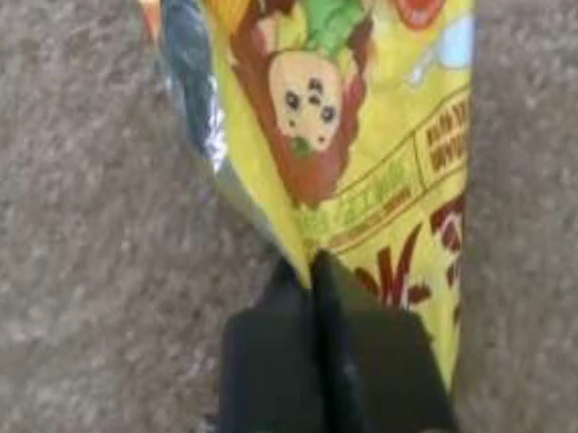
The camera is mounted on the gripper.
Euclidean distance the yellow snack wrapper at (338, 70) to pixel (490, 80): 4 cm.
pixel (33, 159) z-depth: 15 cm.
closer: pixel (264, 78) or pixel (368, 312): Pixel (368, 312).
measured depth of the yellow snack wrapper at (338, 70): 15 cm.
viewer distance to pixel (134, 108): 16 cm.
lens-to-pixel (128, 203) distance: 15 cm.
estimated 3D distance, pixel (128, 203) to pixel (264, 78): 4 cm.
